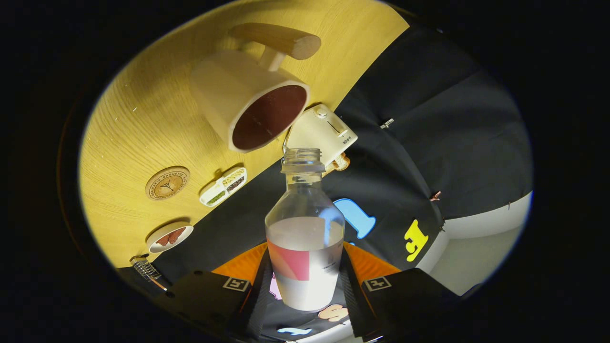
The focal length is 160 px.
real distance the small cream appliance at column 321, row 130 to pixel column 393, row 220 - 84 cm
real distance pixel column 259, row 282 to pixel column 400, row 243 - 109 cm
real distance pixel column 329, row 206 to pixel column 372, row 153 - 99 cm
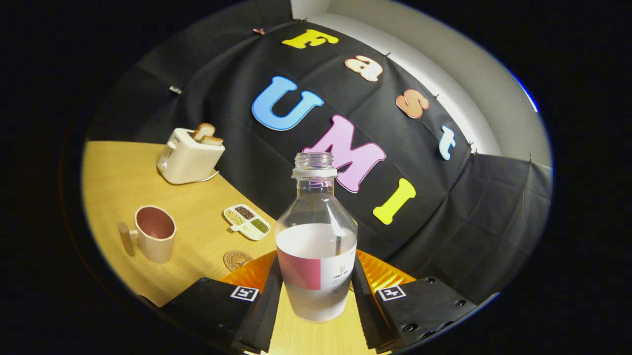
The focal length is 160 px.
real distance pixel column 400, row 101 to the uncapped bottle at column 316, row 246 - 103 cm
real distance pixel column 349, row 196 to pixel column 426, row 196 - 52 cm
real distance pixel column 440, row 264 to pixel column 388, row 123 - 99 cm
